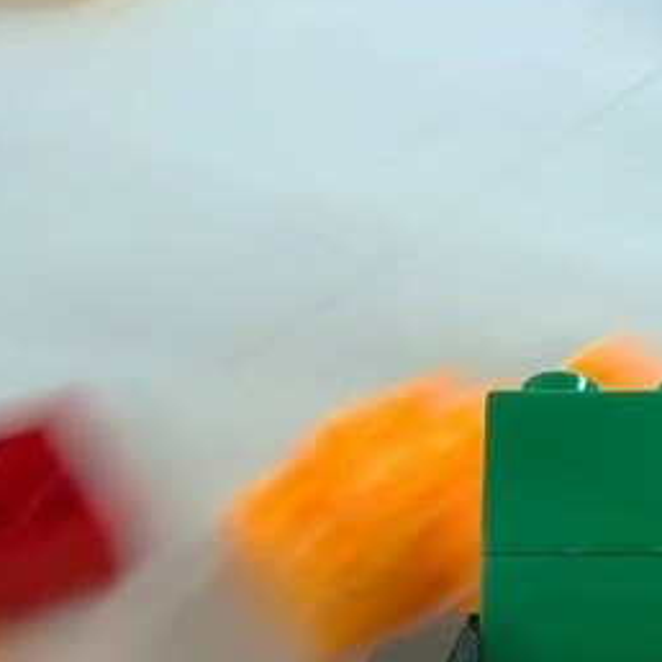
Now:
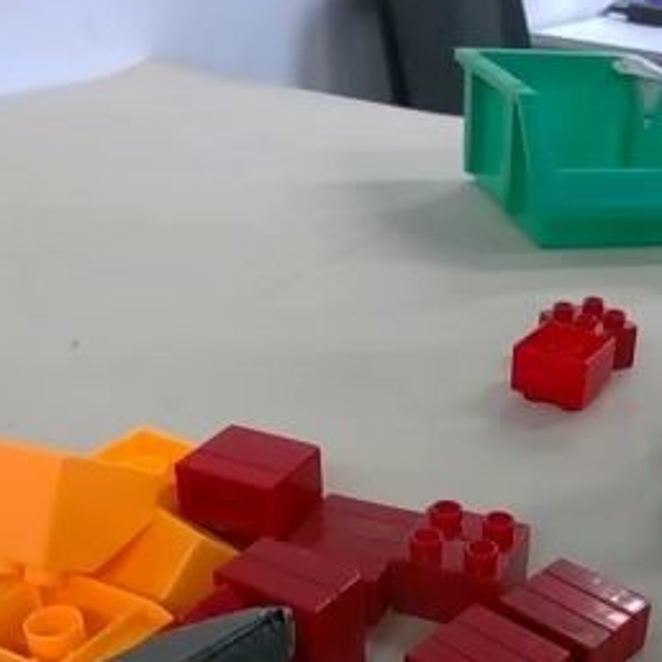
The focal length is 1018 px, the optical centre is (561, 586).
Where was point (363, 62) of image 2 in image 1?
out of view
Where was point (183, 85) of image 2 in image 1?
out of view
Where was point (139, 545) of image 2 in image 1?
hidden
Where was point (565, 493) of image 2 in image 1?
out of view
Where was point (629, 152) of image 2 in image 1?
out of view
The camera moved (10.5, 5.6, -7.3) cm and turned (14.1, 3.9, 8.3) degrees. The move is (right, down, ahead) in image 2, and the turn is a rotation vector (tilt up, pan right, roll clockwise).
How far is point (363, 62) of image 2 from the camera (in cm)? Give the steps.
In image 1: out of view, so can't triangulate
Depth ≈ 98.5 cm
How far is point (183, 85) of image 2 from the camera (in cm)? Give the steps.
In image 1: out of view, so can't triangulate
Depth ≈ 79.8 cm
